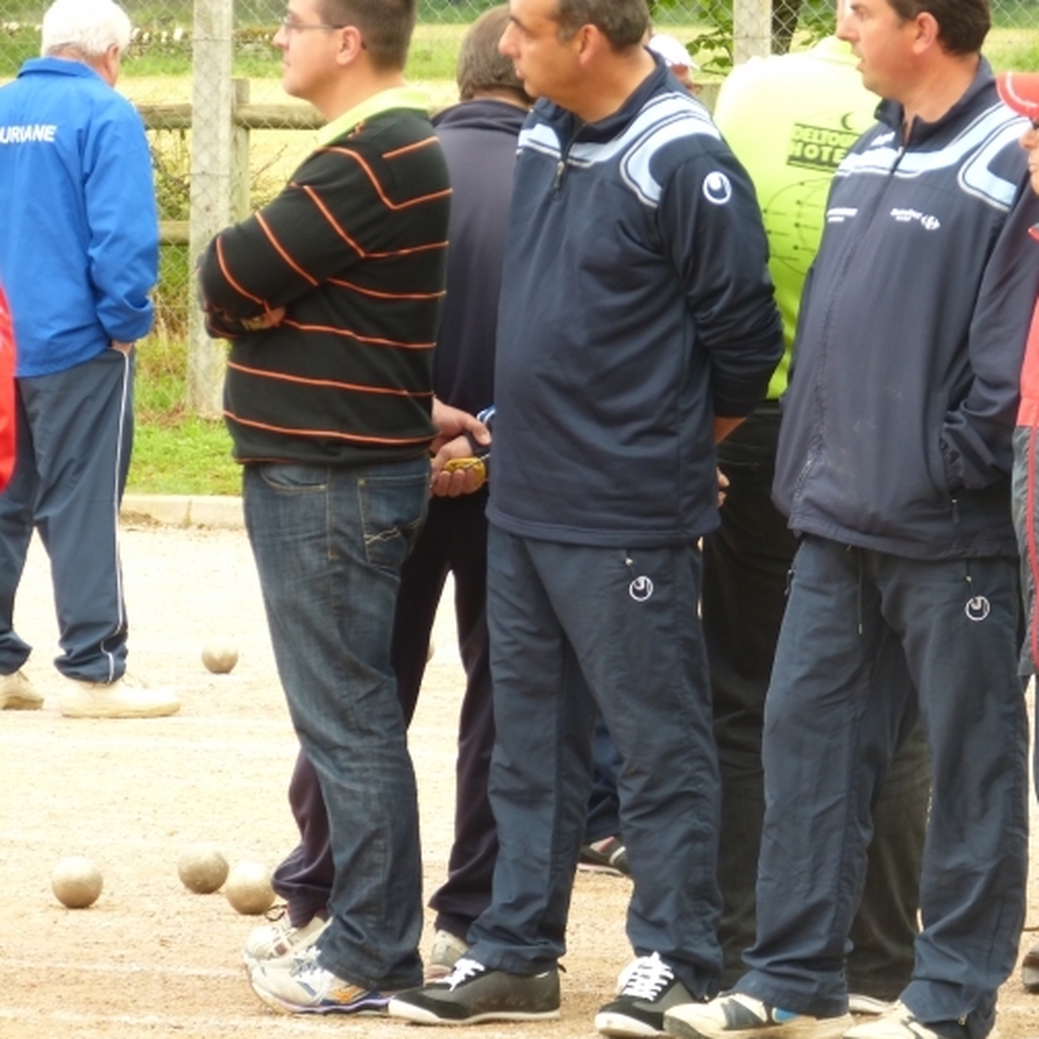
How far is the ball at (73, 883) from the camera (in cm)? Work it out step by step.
Endpoints: (76, 856), (76, 909)
Real size ~ 9.6 cm
Size in pixels = 909 - 856 = 53 px
Focal length ~ 9940 px
Distance from the camera = focal length * real size / size in pixels = 9940 * 9.6 / 53 = 1800.5 cm
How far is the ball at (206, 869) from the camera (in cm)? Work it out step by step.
Endpoints: (177, 869), (228, 869)
Real size ~ 9.5 cm
Size in pixels = 228 - 177 = 51 px
Distance from the camera = focal length * real size / size in pixels = 9940 * 9.5 / 51 = 1851.6 cm
